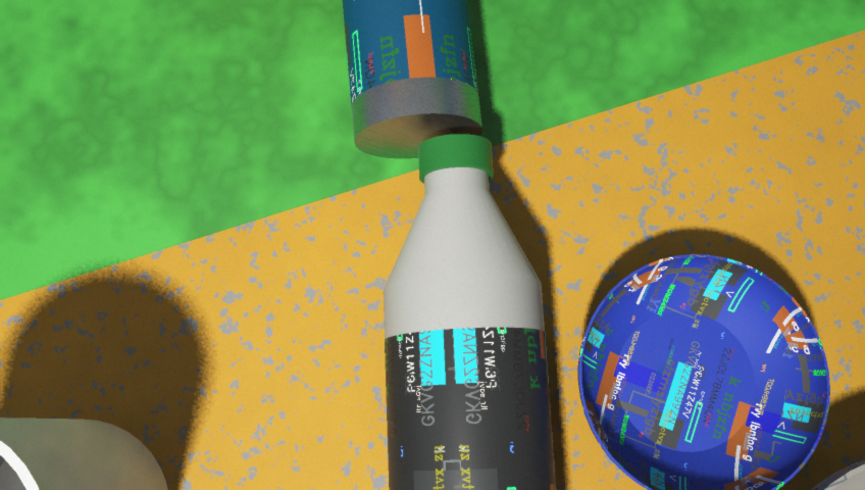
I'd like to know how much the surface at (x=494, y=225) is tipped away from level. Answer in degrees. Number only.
45
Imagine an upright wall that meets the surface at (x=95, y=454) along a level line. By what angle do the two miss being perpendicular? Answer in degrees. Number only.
90
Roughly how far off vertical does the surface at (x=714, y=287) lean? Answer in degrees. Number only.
45
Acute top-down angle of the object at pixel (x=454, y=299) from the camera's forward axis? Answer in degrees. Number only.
2
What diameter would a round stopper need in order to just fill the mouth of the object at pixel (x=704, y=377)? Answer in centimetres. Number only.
9
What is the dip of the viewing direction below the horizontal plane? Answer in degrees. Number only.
78
